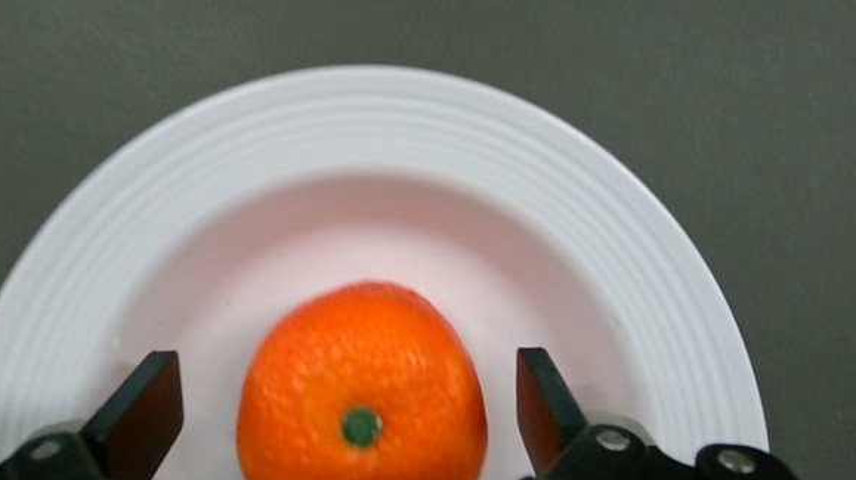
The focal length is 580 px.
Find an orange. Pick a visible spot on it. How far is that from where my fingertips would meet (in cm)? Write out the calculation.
Where the fingertips would meet: at (351, 386), depth ~ 16.4 cm
Orange: at (361, 411), depth ~ 13.3 cm
Forward = object depth - fingertip depth = 13.3 - 16.4 = -3.1 cm
Right of the fingertips ~ 0.4 cm
Down from the fingertips ~ -0.6 cm
Distance = sqrt(forward**2 + right**2 + down**2) = sqrt((-3.1)**2 + 0.4**2 + (-0.6)**2) = 3.2 cm
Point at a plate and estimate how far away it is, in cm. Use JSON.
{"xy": [299, 185], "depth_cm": 17.3}
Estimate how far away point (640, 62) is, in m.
0.207
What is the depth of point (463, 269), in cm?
18.2
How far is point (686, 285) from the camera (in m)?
0.164
